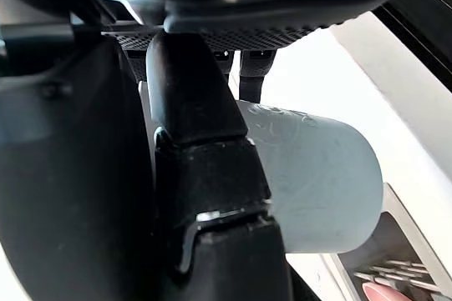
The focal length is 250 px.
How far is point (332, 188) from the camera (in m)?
0.095
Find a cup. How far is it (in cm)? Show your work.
Pixel: (319, 183)
Edge pixels: (301, 113), (346, 251)
Apparent size = √((346 - 301)² + (251 - 113)²) = 145 px
Real size ≈ 5.7 cm
Distance from the camera = focal length · real size / apparent size = 250 · 5.7 / 145 = 9.8 cm
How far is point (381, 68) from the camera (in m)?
0.208
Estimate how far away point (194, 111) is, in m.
0.063
